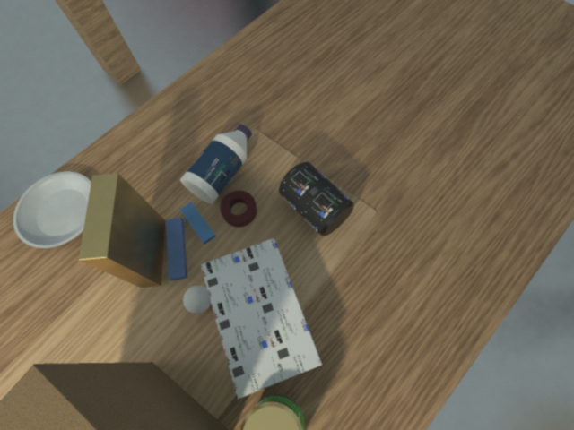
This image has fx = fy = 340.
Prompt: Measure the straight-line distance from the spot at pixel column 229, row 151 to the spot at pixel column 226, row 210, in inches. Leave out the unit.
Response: 3.9

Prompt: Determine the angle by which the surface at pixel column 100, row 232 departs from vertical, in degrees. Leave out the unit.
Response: 90

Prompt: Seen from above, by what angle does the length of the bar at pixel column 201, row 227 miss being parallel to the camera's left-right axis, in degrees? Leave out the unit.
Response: 53

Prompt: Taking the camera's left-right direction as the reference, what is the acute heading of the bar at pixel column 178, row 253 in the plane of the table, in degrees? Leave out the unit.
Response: 80

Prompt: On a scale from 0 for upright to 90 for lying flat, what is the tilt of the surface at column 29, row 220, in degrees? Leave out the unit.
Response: 60

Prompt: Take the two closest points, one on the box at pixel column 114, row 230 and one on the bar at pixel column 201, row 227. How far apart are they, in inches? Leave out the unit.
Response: 1.2

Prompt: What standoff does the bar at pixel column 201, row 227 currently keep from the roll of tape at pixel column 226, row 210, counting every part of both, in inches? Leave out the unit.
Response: 1.1

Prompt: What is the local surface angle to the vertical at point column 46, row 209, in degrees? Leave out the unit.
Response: 90

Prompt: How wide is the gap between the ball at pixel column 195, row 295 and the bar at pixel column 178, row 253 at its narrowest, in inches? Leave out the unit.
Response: 1.0

